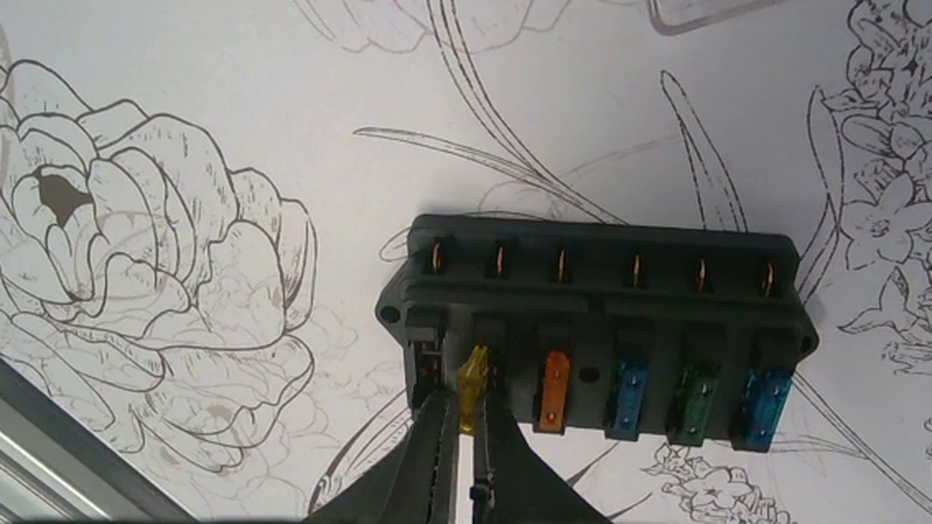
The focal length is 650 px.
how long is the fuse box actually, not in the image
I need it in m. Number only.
0.107
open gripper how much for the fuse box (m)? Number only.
0.049
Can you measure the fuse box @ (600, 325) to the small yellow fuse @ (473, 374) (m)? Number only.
0.031
